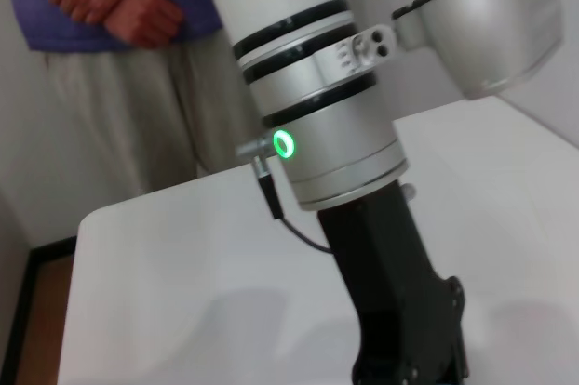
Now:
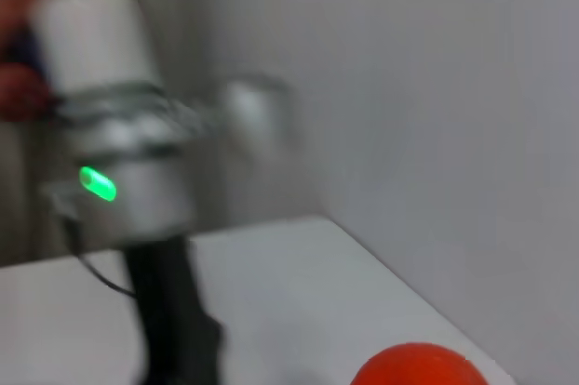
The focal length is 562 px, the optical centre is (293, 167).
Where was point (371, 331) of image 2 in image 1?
[550, 211]
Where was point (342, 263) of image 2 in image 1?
[506, 141]
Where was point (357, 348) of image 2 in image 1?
[536, 231]
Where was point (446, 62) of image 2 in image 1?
out of view
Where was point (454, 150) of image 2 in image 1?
out of view
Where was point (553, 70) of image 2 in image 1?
out of view
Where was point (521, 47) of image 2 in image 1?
out of view
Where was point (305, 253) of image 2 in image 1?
[463, 135]
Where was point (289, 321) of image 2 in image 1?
[455, 210]
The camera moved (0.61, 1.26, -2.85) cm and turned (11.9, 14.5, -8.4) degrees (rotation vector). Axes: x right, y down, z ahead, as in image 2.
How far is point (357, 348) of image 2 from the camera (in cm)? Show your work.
In image 1: (536, 231)
Lens distortion: small
With the camera's turn undone = (536, 231) rotated by (-11.9, -14.5, 8.4) degrees = (369, 370)
Shift in y = 370 - 348 = 22 px
Pixels from centre = 370 - 167 = 203 px
Depth = (focal length * move down - pixels from centre * move ahead) / shift = (562 * 1.26 - 203 * (-2.85)) / 22 = (708.12 - (-578.55)) / 22 = 1286.67 / 22 = 58.5 cm
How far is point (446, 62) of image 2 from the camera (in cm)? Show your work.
In image 1: out of view, so can't triangulate
Depth by eye ≈ 60.4 cm
